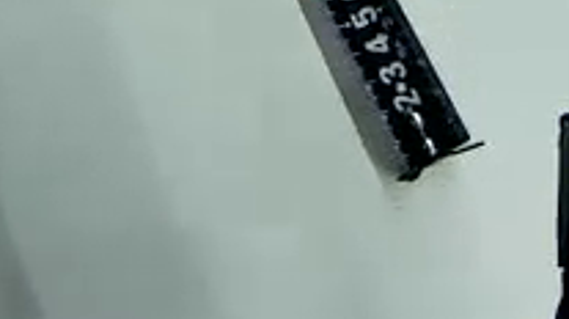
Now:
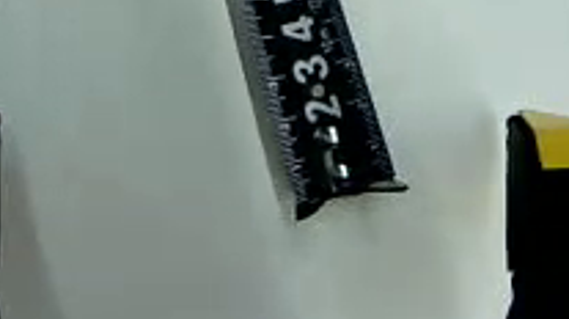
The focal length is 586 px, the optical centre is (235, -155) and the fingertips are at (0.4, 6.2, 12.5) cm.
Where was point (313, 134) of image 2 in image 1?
[404, 119]
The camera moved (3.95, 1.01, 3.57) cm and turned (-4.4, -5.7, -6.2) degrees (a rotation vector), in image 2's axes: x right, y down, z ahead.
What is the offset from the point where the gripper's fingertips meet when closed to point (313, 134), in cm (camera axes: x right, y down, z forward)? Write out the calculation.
In image 1: (404, 119)
Lens distortion: too large to triangulate
Depth by eye ≈ 11.8 cm
Right of the camera ≈ 1.7 cm
Down from the camera ≈ 6.4 cm
Offset = (right, down, depth) - fingertips = (1.7, 6.4, 11.8) - (0.4, 6.2, 12.5) = (1.3, 0.2, -0.7) cm
Between the fingers? yes
